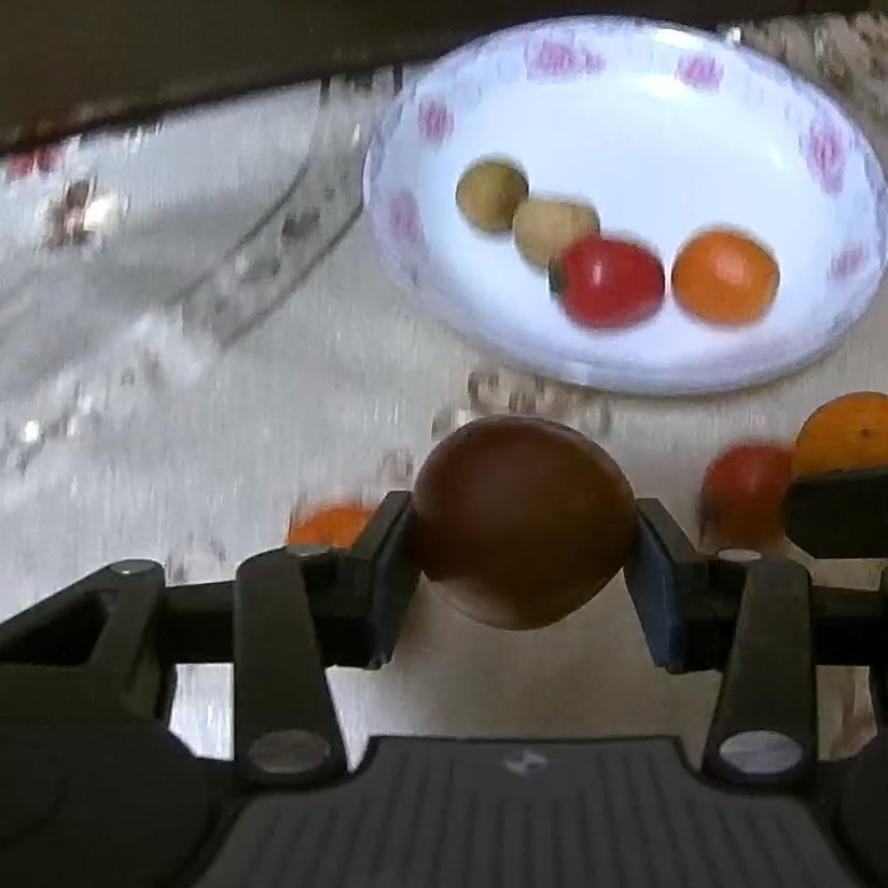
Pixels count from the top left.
[INFO] the dark red tomato at (602, 281)_width (mm): 35
[INFO] grip width for the dark brown round fruit at (525, 514) (mm): 37
[INFO] Euclidean the dark red tomato at (602, 281)–the dark brown round fruit at (525, 514) (mm): 119
[INFO] camera proximity the dark red tomato at (602, 281) vs the dark brown round fruit at (525, 514): dark brown round fruit
[INFO] the red fruit at (746, 485) distance from lens (mm): 202
